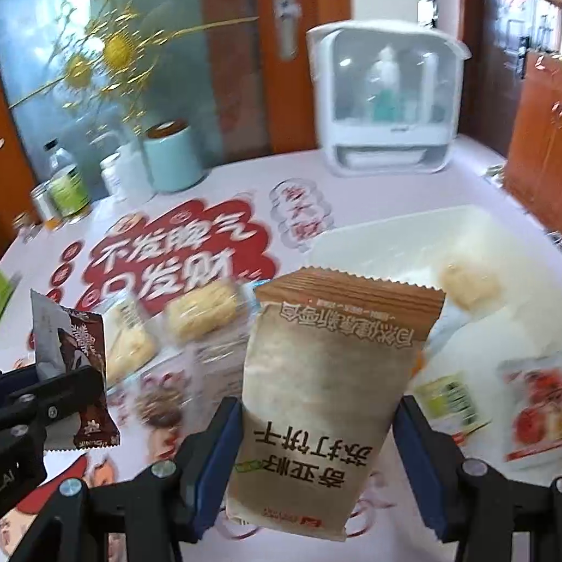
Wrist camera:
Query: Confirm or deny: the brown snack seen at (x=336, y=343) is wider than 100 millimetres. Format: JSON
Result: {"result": false}
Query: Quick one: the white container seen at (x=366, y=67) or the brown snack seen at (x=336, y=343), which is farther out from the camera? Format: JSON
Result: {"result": "white container"}
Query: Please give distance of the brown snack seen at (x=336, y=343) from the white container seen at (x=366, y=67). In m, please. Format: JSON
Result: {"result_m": 0.550}
